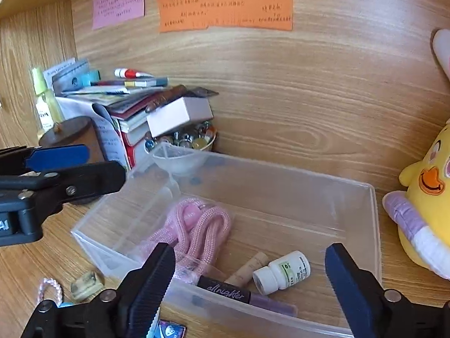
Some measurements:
Lengthwise, the small white bottle at pixel x=292, y=267 comes in at around 5.3 cm.
Looking through the camera, the small white bottle at pixel x=292, y=267 is about 20.6 cm away.
